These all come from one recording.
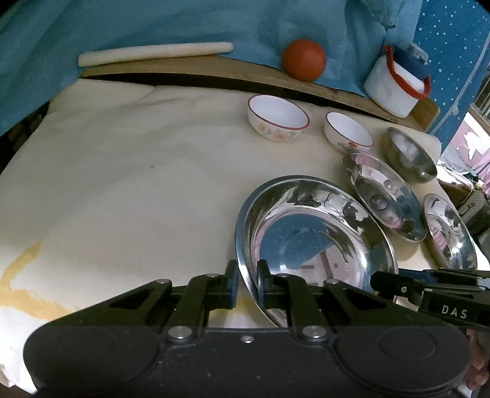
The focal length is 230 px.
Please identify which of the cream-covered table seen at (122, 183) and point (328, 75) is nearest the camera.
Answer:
The cream-covered table seen at (122, 183)
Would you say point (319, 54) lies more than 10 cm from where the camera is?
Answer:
Yes
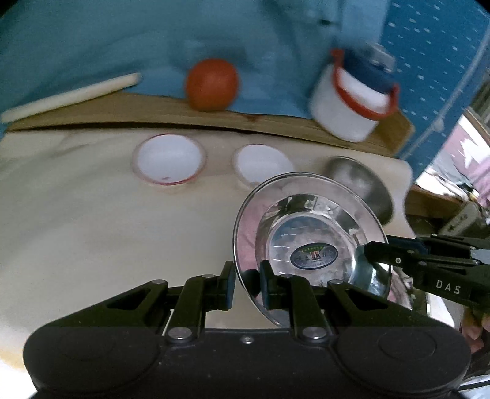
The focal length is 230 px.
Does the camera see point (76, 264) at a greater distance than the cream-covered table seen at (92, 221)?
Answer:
No
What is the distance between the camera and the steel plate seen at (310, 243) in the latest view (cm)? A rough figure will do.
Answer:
19 cm
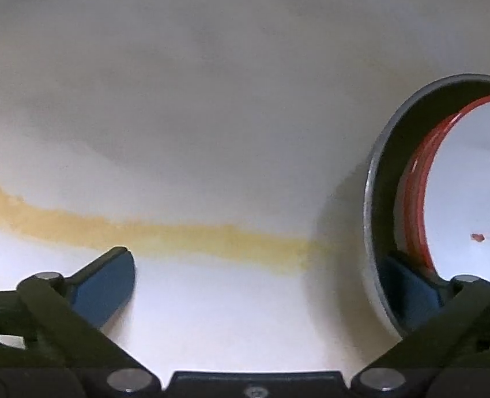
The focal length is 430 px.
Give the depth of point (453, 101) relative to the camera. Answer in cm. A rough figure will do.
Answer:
14 cm
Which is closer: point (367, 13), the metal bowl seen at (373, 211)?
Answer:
The metal bowl seen at (373, 211)
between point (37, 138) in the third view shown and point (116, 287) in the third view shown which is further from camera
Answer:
Point (37, 138) in the third view shown
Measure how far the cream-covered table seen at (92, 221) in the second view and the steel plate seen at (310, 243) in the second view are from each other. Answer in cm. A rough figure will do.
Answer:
23 cm
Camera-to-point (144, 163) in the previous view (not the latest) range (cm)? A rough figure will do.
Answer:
26 cm
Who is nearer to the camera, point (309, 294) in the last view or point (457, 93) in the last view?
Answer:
Point (457, 93) in the last view
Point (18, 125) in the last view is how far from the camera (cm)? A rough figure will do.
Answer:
16 cm
